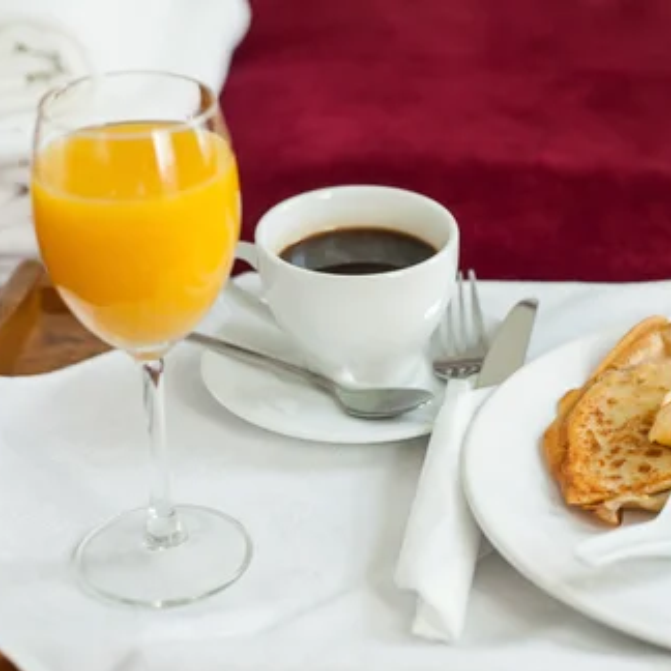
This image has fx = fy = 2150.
open gripper how much for the glass of orange juice, in millimeters? No need to be exact. -> approx. 66 mm
Checking: how far is the white saucer seen at (295, 394) from my camera right now, in millimeters? No need to be exact. -> approx. 989 mm
Give me a length estimate for the glass of orange juice. (in millimeters) No need to be exact. -> approx. 212 mm
